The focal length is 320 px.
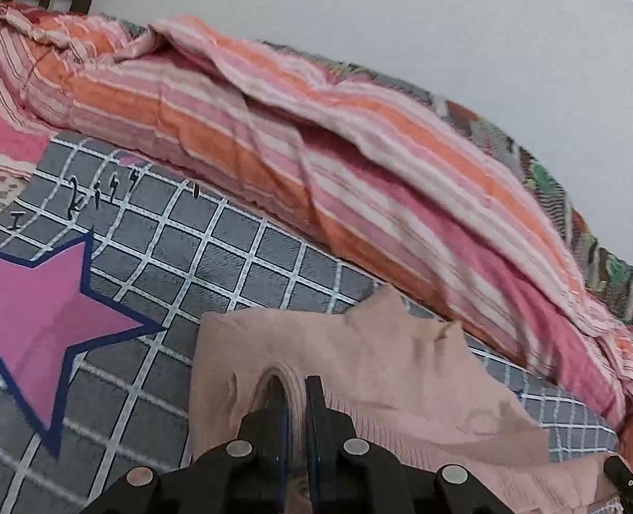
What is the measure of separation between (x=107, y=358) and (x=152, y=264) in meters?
0.102

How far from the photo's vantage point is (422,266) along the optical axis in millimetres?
336

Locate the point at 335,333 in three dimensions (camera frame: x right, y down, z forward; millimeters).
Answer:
(16, 65, 264)

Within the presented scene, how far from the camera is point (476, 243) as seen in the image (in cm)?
32.7

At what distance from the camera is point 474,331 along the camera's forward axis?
35.9cm

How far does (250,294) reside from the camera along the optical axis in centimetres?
26.5

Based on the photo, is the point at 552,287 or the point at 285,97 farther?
the point at 552,287

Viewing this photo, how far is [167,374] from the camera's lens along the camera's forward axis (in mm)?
179

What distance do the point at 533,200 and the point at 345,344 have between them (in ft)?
1.174

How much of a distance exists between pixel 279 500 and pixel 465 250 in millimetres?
328

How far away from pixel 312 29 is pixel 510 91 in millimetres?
385

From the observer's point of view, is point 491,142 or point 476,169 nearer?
point 476,169

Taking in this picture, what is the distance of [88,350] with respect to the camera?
15.8cm

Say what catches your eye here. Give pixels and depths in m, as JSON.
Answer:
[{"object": "pink star", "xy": [33, 323], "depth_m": 0.146}, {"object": "grey checked blanket", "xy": [154, 275], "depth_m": 0.239}, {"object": "pale pink knit garment", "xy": [403, 390], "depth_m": 0.252}]

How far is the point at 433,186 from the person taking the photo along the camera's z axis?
0.309m

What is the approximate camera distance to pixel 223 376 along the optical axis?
0.556 ft

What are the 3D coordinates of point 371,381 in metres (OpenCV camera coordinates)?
(0.046, 0.100, 0.246)

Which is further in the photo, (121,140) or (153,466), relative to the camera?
(121,140)
